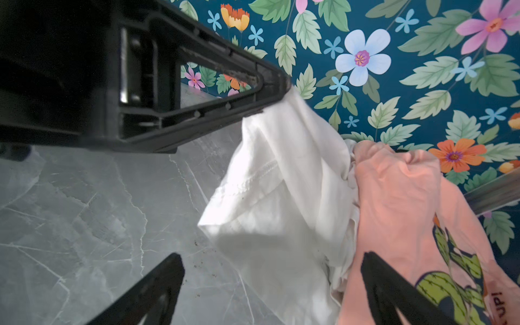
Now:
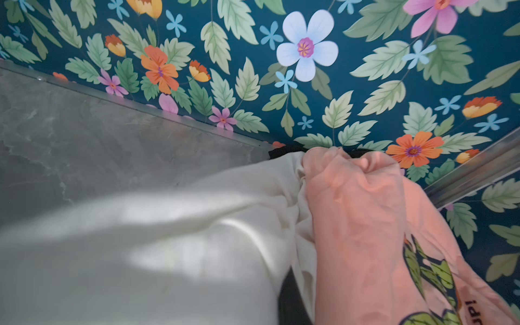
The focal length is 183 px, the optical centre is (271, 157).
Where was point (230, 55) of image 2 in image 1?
[295, 61]
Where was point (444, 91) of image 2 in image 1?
[490, 102]
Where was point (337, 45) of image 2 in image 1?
[390, 58]
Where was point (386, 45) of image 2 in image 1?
[436, 59]
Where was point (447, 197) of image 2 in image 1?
[485, 204]
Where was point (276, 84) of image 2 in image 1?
[330, 87]
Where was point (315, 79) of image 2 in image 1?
[366, 84]
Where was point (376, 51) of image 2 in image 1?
[426, 64]
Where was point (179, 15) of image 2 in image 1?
[261, 29]
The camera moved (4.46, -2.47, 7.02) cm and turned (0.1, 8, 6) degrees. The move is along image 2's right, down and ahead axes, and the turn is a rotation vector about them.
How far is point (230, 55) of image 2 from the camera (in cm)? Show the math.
In image 1: (295, 61)
Lens distortion: small, but non-square pixels can throw off triangulation
Depth by eye ≈ 29.6 cm
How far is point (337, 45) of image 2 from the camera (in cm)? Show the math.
In image 1: (390, 58)
Lens distortion: small, but non-square pixels can throw off triangulation
Depth by eye ≈ 25.4 cm
